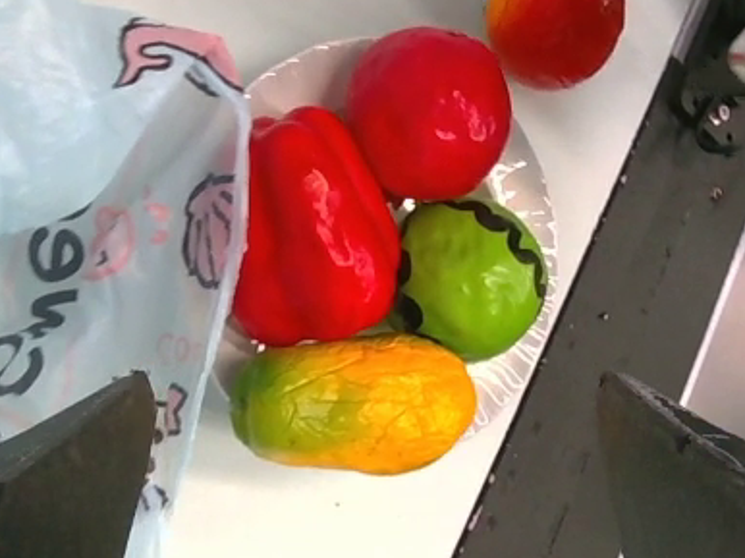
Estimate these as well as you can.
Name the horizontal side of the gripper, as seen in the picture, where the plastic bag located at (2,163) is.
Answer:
left
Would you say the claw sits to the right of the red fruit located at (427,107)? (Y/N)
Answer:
N
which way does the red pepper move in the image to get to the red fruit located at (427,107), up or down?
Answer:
up
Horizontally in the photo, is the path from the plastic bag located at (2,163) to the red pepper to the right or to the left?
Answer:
right
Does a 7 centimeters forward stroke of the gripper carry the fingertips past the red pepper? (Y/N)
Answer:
N
